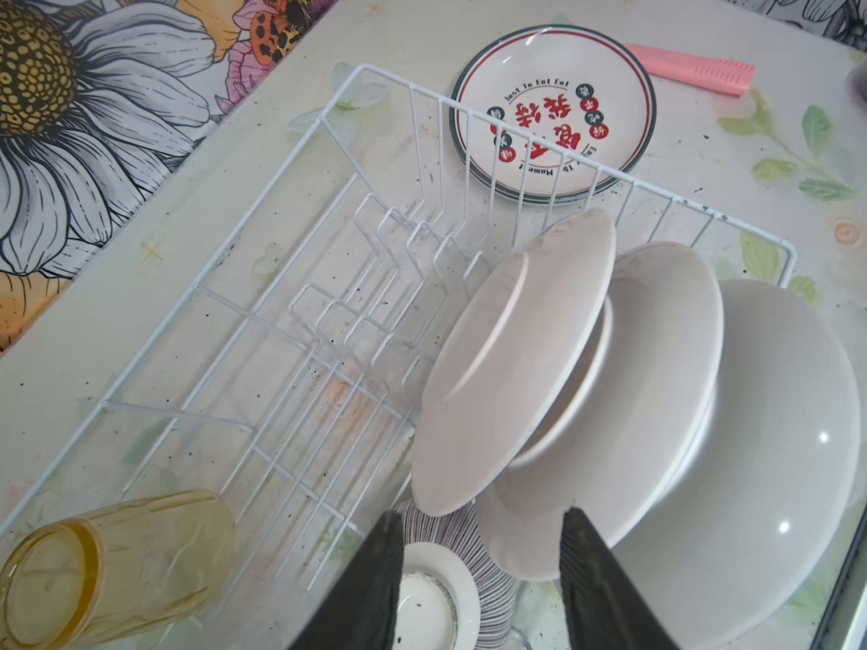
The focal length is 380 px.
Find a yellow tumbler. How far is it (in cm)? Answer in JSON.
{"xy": [110, 569], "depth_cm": 21.6}
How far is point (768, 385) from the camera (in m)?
0.156
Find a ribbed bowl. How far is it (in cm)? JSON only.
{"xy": [432, 614], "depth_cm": 21.7}
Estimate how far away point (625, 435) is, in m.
0.156
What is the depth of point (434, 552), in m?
0.233
